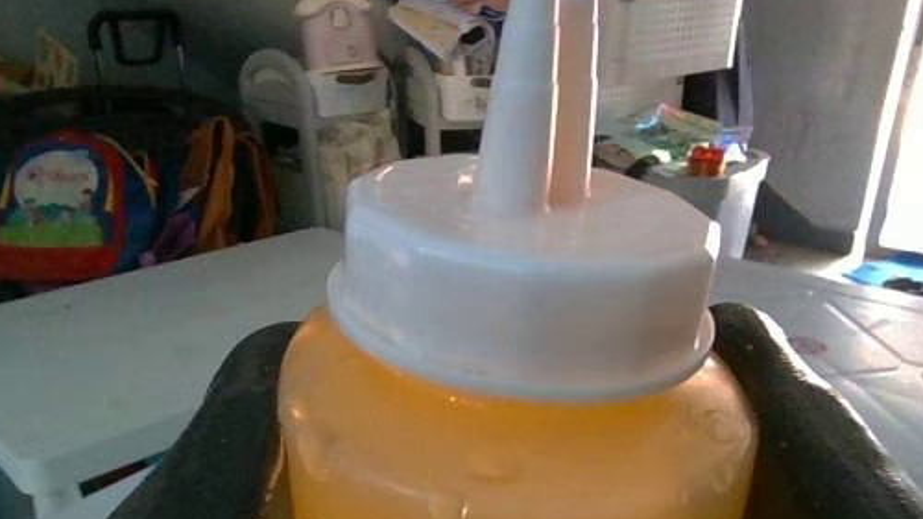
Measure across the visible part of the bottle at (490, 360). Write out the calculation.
Real span: about 4.2 cm
Opposite edges: (285, 360), (715, 360)
Span in pixels = 715 - 285 = 430 px
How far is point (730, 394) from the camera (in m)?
0.072
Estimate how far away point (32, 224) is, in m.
1.235
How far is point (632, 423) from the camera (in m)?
0.064
